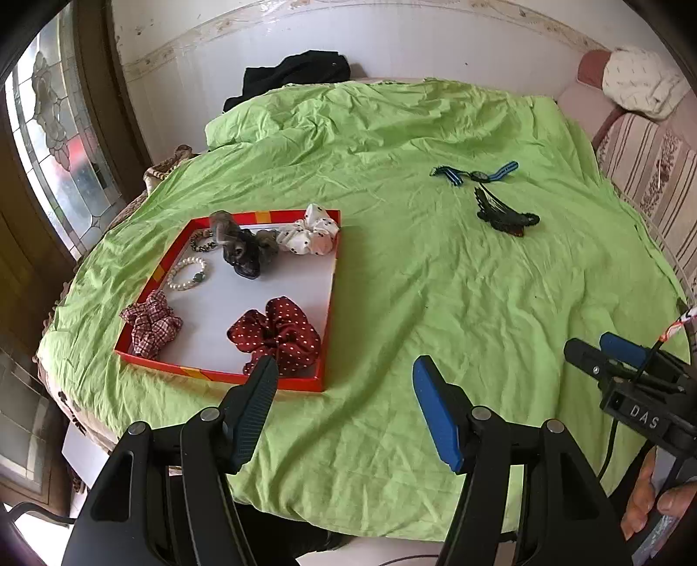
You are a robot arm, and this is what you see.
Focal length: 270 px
Tell me: the point at (356, 391) or the point at (125, 296), which is nearer the camera?
The point at (356, 391).
Report the depth value at the point at (133, 179). (Unit: centimeters) No need to be exact.
About 83 cm.
Give me the depth of the point at (292, 254). (Unit: centimeters) No need to be exact.
About 35 cm.
